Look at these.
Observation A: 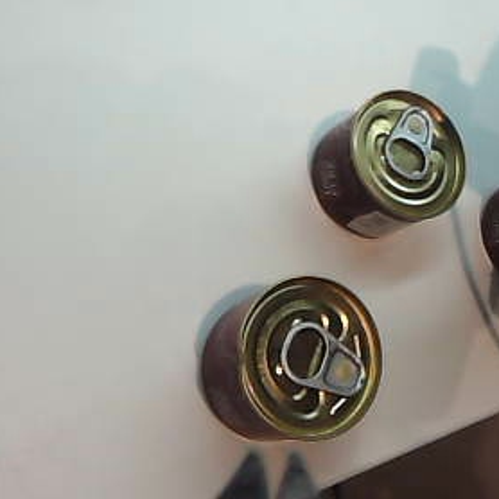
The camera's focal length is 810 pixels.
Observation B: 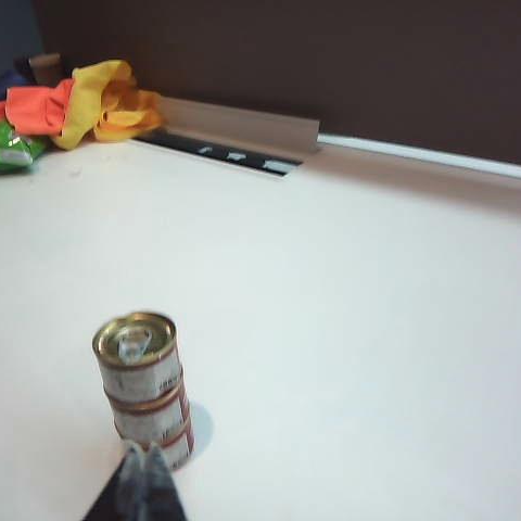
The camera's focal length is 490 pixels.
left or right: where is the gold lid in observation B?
Left
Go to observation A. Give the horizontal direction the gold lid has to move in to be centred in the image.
Left
